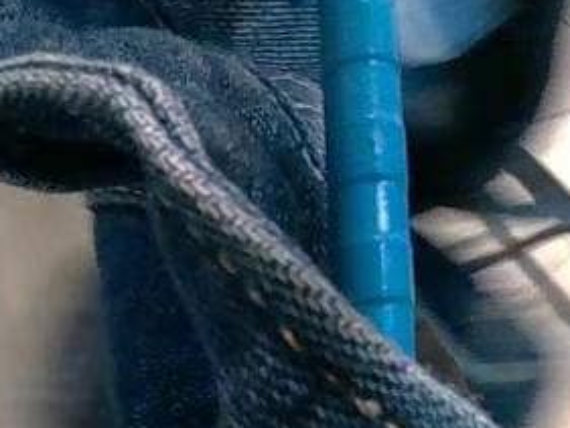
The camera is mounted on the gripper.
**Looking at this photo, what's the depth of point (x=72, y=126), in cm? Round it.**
Roughly 7 cm.

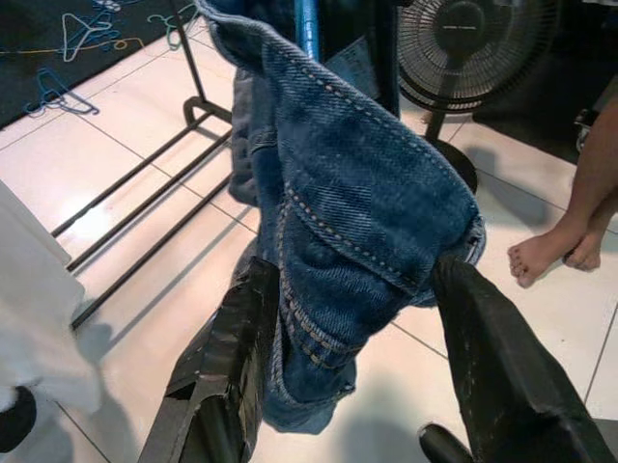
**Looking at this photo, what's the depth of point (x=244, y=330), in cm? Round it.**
Roughly 7 cm.

